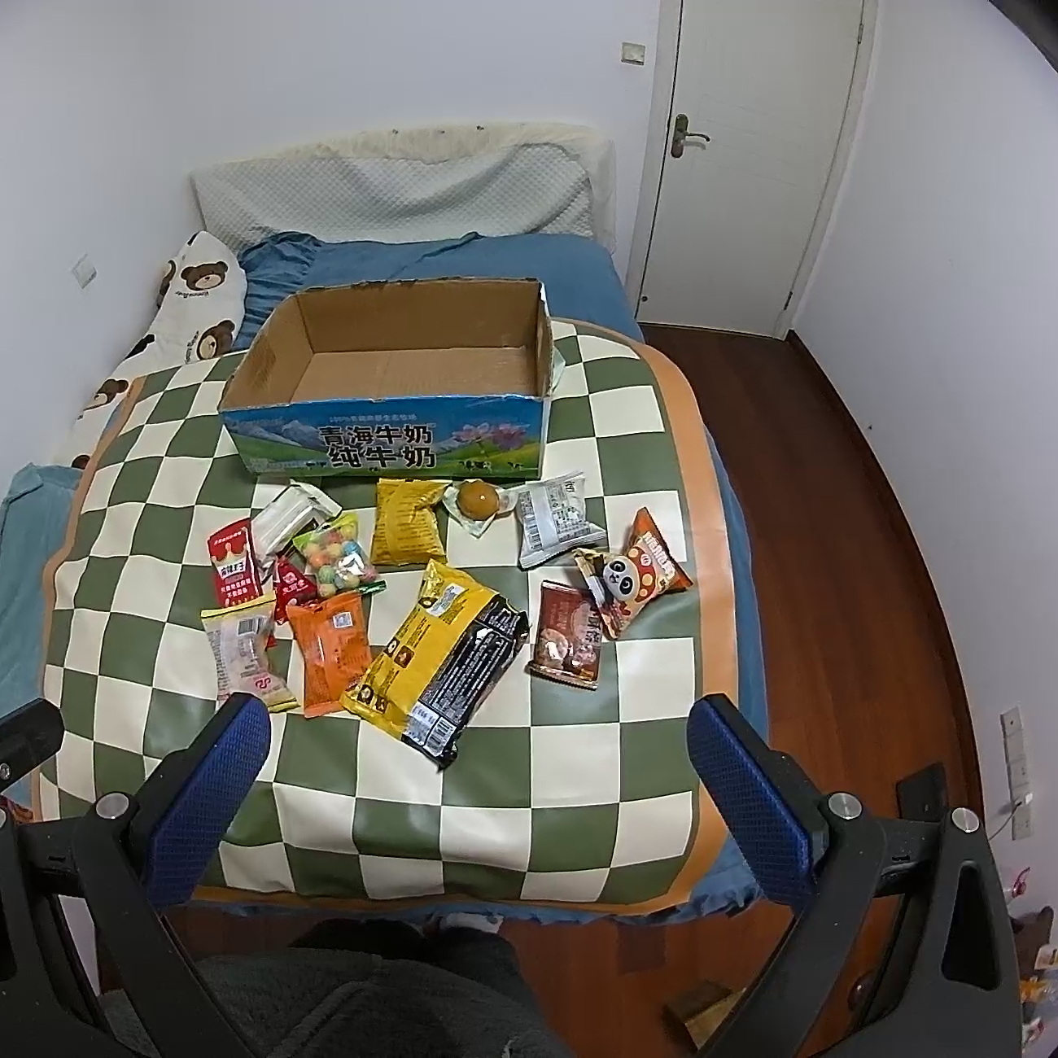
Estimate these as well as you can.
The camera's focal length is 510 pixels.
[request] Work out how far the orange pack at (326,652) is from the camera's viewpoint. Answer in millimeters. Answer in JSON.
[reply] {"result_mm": 493}
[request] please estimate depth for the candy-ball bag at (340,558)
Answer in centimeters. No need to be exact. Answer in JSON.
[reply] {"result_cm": 53}
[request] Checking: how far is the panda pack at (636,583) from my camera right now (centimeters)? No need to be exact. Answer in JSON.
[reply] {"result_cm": 50}
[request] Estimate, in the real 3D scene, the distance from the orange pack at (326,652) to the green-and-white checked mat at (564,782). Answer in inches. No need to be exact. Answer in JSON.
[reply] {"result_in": 11}
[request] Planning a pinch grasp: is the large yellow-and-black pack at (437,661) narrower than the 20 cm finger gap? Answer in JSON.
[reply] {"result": true}
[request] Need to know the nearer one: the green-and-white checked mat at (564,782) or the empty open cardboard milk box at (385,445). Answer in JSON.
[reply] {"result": "green-and-white checked mat"}
